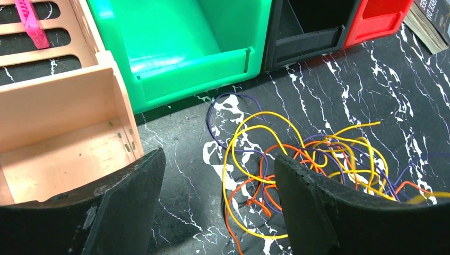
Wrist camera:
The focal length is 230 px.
- Tell me, which is closer to the gripper's fingertips: the green bin located at 184,44 or the red bin located at 384,24?
= green bin
- Which direction, right or left, would a robot push the black bin located at 310,25 to get it to the green bin located at 184,44?
= left
- Quick check: if the gripper pushes 11 in straight ahead, do the fingertips go beyond the black bin located at 310,25? Return a boolean.
= true
